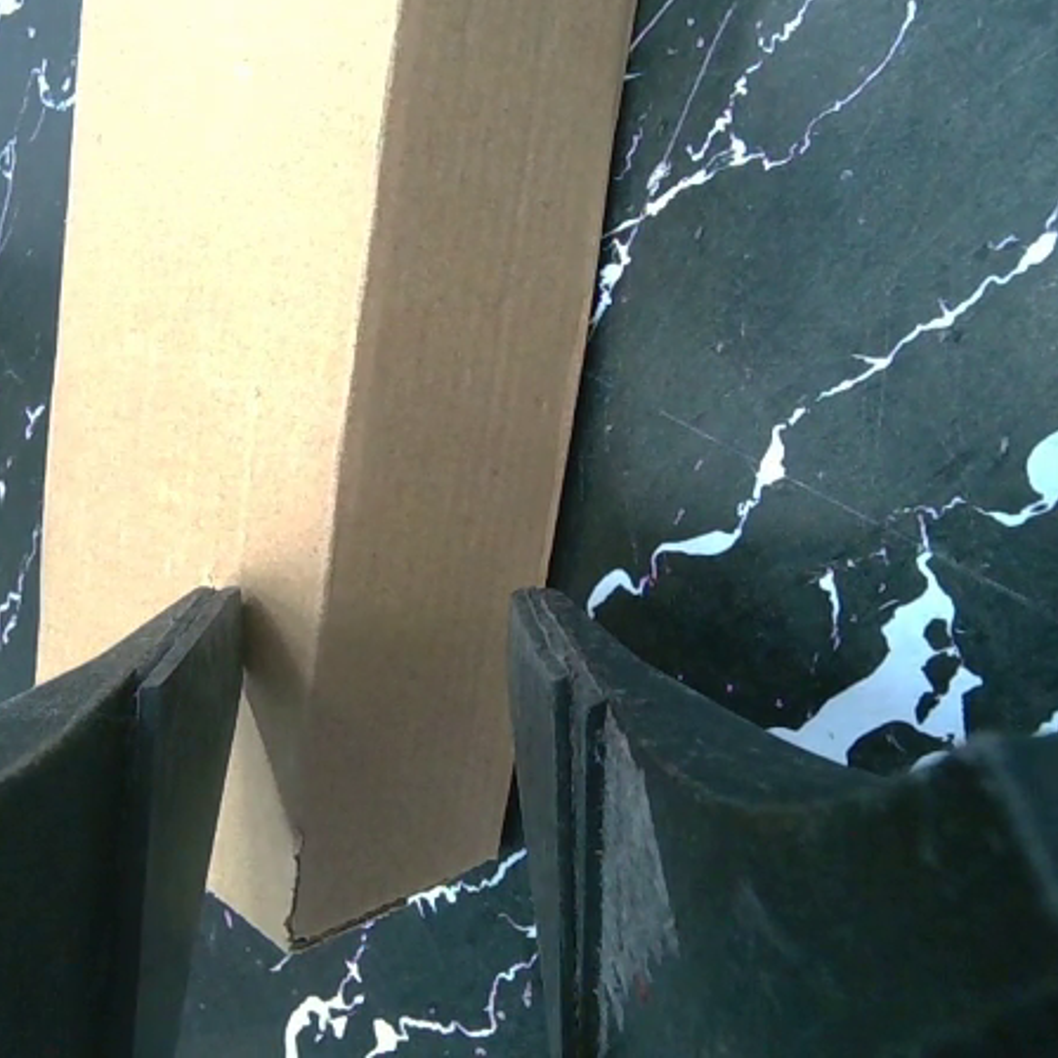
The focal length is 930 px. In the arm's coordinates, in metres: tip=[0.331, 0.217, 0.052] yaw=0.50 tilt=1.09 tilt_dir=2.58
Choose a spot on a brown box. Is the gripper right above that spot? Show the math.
Brown box: pixel (341, 149)
Going straight down, the gripper lands at: (374, 604)
Gap right in the picture ~ 0.011 m (as if seen from straight overhead; perspective puts the point's pixel left of the landing spot)
Gap up in the picture ~ 0.066 m
Picture right, in the arm's axes = (cos(yaw), sin(yaw)) = (cos(0.50), sin(0.50)) = (0.878, 0.479)
Picture up, in the arm's axes = (-sin(yaw), cos(yaw)) = (-0.479, 0.878)
Move = gap right * picture right + gap up * picture up = 0.011 * (0.878, 0.479) + 0.066 * (-0.479, 0.878) = (-0.022, 0.063) m
Goal = tip + move = (0.331, 0.217) + (-0.022, 0.063) = (0.309, 0.280) m
Length of the move = sqrt((-0.022)**2 + 0.063**2) = 0.067 m
Lined up (within 0.02 m)? 0.067 >= 0.02, so no
